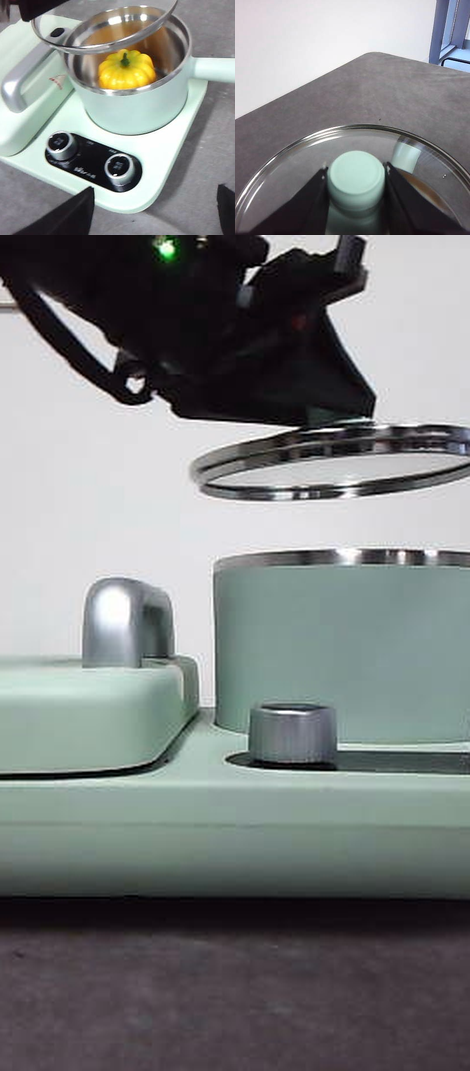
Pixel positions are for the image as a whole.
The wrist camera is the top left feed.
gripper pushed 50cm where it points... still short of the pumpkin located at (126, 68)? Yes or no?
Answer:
no
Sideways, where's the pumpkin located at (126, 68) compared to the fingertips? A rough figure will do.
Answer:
left 0.04m
